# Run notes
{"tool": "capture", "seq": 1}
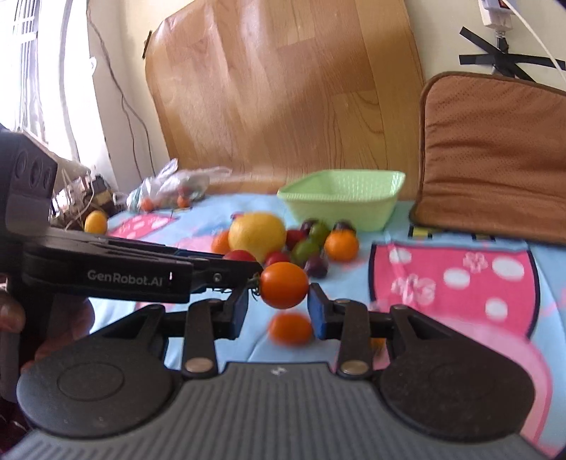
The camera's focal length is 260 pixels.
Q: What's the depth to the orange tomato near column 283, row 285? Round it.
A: around 0.13 m
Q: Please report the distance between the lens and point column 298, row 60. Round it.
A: around 0.43 m
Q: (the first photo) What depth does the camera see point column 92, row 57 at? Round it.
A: around 0.61 m
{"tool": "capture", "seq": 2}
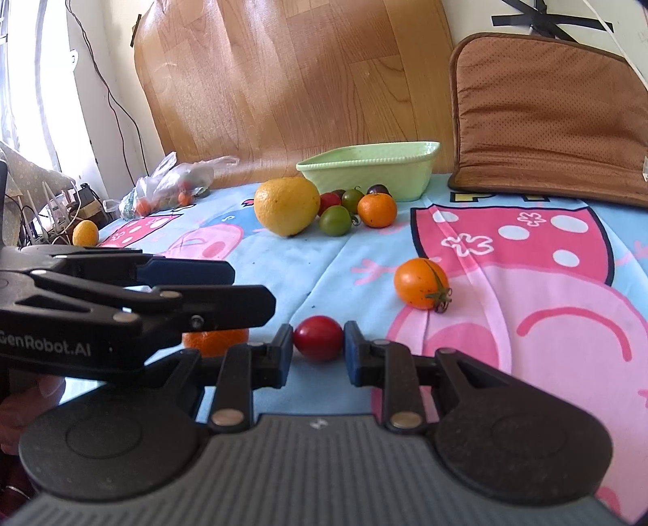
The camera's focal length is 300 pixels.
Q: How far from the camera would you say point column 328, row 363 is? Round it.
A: around 0.14 m
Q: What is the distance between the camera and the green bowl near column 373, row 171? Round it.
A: around 0.31 m
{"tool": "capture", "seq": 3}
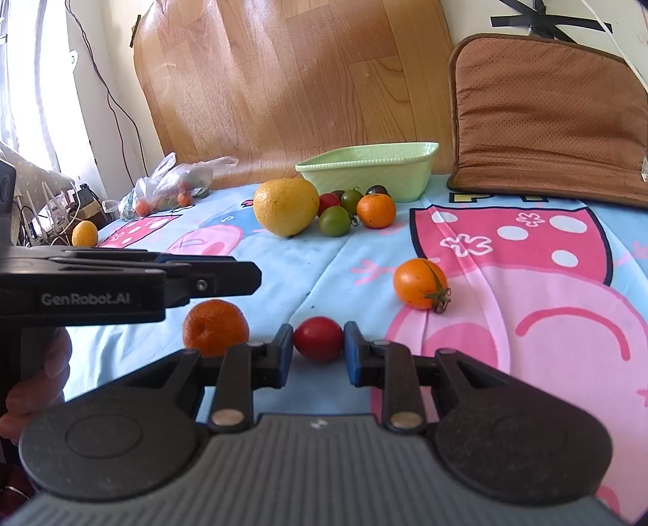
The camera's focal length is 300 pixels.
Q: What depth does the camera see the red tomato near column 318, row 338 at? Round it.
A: around 0.13 m
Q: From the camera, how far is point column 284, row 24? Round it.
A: around 0.41 m
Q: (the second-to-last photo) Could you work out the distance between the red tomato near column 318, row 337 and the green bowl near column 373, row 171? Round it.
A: around 0.23 m
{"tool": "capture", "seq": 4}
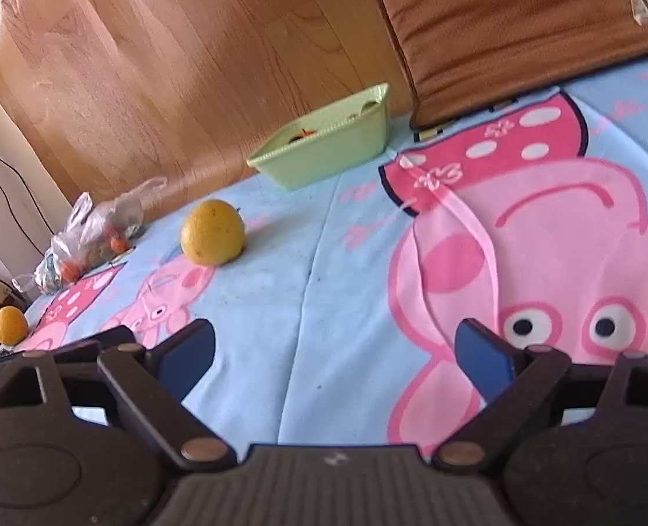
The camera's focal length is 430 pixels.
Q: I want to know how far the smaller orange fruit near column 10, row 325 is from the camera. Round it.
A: around 0.55 m
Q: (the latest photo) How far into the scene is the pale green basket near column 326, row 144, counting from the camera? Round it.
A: around 0.44 m
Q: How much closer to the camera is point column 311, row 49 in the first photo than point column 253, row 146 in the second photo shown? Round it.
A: 0.21 m
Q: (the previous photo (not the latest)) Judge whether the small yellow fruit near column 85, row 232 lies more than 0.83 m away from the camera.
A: no
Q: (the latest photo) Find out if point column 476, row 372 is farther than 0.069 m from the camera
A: yes
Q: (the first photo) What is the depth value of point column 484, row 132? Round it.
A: around 0.31 m
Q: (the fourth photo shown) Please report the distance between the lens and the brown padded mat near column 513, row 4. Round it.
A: around 0.46 m
